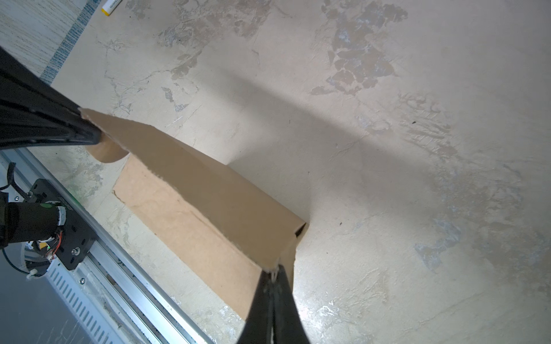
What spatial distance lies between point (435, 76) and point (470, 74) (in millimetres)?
39

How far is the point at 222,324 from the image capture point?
0.274 m

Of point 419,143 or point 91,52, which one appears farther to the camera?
point 91,52

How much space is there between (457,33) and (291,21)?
0.236m

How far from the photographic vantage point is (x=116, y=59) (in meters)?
0.413

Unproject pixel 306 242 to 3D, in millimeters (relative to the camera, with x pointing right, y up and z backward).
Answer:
(46, -93, -264)

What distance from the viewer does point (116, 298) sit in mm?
320

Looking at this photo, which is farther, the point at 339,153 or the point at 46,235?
the point at 46,235

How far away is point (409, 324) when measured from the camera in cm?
22.4

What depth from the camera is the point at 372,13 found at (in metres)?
0.295

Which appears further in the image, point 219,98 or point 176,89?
point 176,89

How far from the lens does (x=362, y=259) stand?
0.806ft

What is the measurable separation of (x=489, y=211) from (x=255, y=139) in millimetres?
304

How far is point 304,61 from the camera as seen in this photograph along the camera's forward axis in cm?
30.9

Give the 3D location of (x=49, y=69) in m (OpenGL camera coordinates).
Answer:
(-0.563, 0.236, -0.488)

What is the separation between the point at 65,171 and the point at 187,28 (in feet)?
1.203

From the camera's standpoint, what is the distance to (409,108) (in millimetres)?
261
